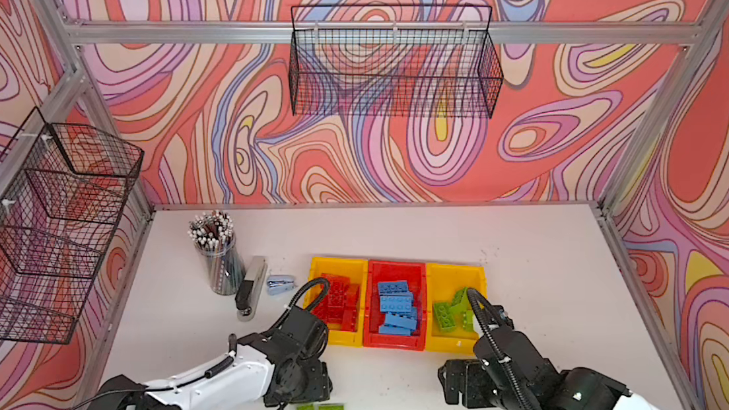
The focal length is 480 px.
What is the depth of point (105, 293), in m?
1.094
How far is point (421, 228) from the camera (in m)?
1.282
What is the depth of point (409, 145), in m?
1.163
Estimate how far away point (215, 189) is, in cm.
124.9
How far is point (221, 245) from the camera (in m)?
0.953
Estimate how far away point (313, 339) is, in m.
0.755
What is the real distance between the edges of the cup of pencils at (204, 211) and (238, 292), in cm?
19.1
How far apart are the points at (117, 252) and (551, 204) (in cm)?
111.5
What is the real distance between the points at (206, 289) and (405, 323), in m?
0.445
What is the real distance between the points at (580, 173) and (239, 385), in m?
1.026
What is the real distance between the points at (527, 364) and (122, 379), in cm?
45.4
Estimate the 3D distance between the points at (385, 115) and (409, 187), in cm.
22.3
